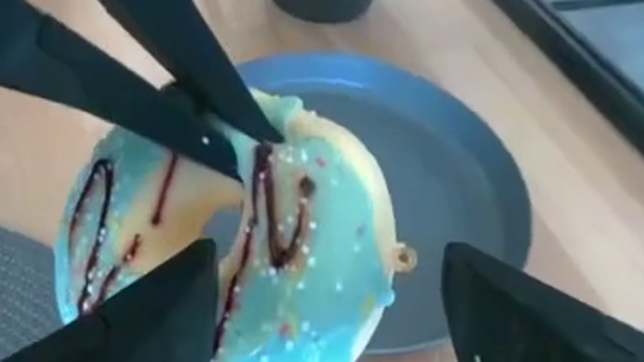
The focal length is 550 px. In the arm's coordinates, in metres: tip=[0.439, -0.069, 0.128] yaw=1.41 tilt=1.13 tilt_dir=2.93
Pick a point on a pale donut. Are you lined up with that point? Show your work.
Pale donut: pixel (306, 295)
Spot straight below the gripper: (337, 279)
Offset right in the picture ≈ -0.007 m
Offset up in the picture ≈ -0.007 m
Picture right, in the arm's axes = (cos(yaw), sin(yaw)) = (cos(1.41), sin(1.41)) = (0.160, 0.987)
Picture up, in the arm's axes = (-sin(yaw), cos(yaw)) = (-0.987, 0.160)
Move = offset right · picture right + offset up · picture up = -0.007 · (0.160, 0.987) + (-0.007) · (-0.987, 0.160) = (0.006, -0.008) m
Goal = tip + move = (0.439, -0.069) + (0.006, -0.008) = (0.445, -0.077) m
Distance to move = √(0.006² + (-0.008)²) = 0.010 m
Lined up (within 0.02 m)? 0.010 < 0.02, so yes
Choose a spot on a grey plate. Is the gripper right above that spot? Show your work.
Grey plate: pixel (460, 200)
Spot straight below the gripper: (337, 279)
Offset right in the picture ≈ 0.097 m
Offset up in the picture ≈ 0.139 m
Picture right, in the arm's axes = (cos(yaw), sin(yaw)) = (cos(1.41), sin(1.41)) = (0.160, 0.987)
Picture up, in the arm's axes = (-sin(yaw), cos(yaw)) = (-0.987, 0.160)
Move = offset right · picture right + offset up · picture up = 0.097 · (0.160, 0.987) + 0.139 · (-0.987, 0.160) = (-0.122, 0.118) m
Goal = tip + move = (0.439, -0.069) + (-0.122, 0.118) = (0.317, 0.049) m
Distance to move = √((-0.122)² + 0.118²) = 0.170 m
Lined up (within 0.02 m)? 0.170 ≥ 0.02, so no
